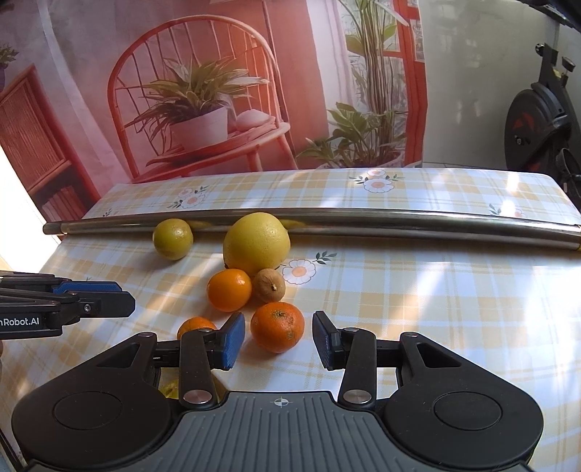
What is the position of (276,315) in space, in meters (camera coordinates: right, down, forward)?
(-0.001, 0.043, 0.186)

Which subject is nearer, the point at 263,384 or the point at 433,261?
the point at 263,384

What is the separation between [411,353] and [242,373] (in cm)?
14.8

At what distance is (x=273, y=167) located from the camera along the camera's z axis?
706 mm

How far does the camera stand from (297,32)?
0.482 metres

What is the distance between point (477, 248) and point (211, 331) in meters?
0.248

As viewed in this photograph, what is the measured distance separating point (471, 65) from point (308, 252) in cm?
124.9

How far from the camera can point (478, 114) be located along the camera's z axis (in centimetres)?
88.0

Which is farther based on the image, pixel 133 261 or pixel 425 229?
pixel 133 261

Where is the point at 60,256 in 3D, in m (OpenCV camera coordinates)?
(-0.409, 0.006, 0.387)

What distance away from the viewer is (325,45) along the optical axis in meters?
0.520

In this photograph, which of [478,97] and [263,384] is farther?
[478,97]

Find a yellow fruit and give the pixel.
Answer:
[170, 389]

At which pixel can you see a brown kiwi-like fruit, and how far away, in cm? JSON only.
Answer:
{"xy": [269, 285], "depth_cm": 21.6}

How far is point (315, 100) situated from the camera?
624 mm

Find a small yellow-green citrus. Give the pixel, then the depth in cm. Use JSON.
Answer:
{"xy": [173, 239], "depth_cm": 27.3}

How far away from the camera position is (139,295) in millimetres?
271

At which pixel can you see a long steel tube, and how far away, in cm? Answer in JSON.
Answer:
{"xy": [327, 218], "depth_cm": 25.2}

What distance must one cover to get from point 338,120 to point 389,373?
69.3 centimetres

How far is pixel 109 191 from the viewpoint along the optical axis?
54.8cm

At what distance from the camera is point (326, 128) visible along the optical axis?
68.7 cm

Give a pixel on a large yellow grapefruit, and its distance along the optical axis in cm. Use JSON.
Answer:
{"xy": [256, 242], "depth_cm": 22.5}
